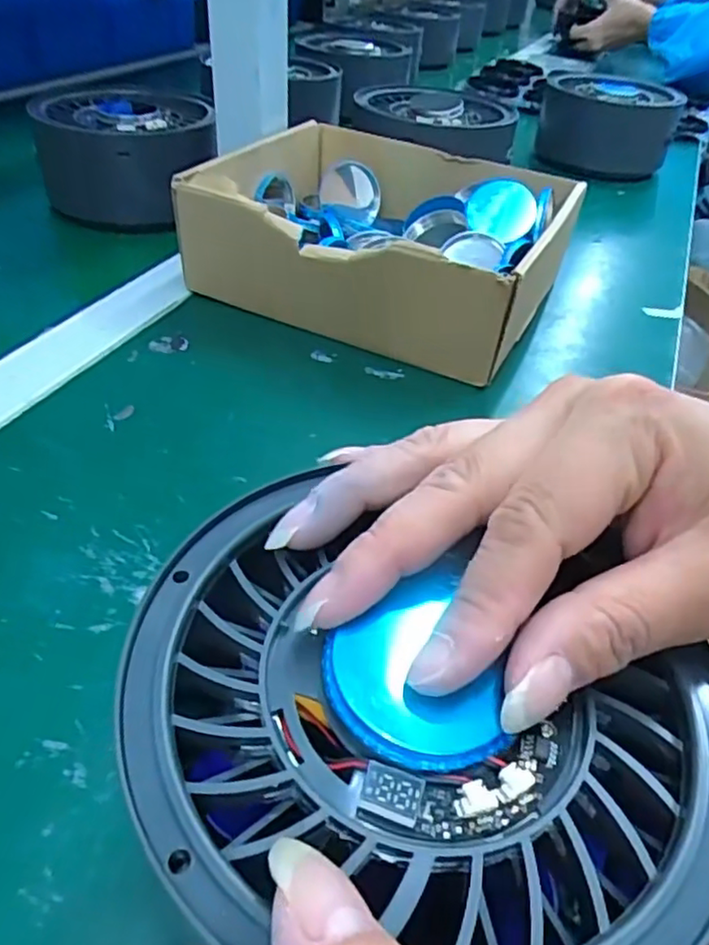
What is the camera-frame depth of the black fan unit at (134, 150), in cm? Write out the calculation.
Edge pixels: (36, 153), (217, 153)
True span across the view ≈ 13.8 cm
Span in pixels = 217 − 36 = 181 px
Focal length ≈ 650 px
Depth = focal length × true span ÷ span in pixels = 650 × 13.8 ÷ 181 = 49.6 cm
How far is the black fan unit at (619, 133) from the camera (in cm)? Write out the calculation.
Edge pixels: (537, 123), (678, 123)
True span across the view ≈ 14.9 cm
Span in pixels = 678 − 537 = 141 px
Depth = focal length × true span ÷ span in pixels = 650 × 14.9 ÷ 141 = 68.7 cm
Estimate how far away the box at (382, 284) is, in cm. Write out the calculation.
Edge pixels: (176, 174), (546, 294)
True span across the view ≈ 25.2 cm
Span in pixels = √((546 − 176)² + (294 − 174)²) = 389 px
Depth = focal length × true span ÷ span in pixels = 650 × 25.2 ÷ 389 = 42.1 cm
